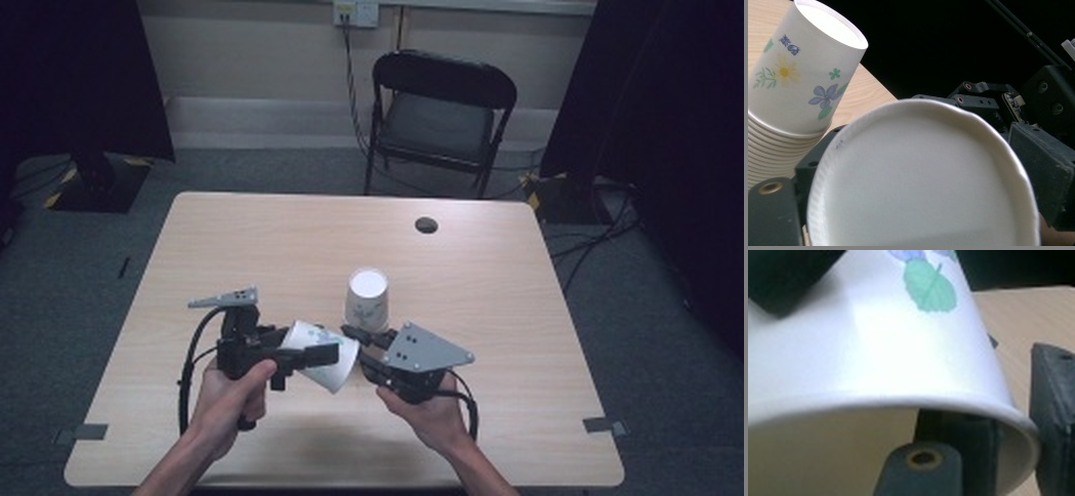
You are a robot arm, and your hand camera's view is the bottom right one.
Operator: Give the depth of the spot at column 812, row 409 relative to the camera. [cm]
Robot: around 6.8 cm
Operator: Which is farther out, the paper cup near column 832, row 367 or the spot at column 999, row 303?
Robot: the spot at column 999, row 303
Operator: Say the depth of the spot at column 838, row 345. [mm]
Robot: around 73 mm
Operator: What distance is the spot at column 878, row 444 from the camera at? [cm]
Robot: around 14.5 cm
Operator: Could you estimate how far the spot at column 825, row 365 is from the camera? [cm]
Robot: around 7.2 cm
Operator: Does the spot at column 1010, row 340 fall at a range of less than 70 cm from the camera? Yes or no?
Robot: yes
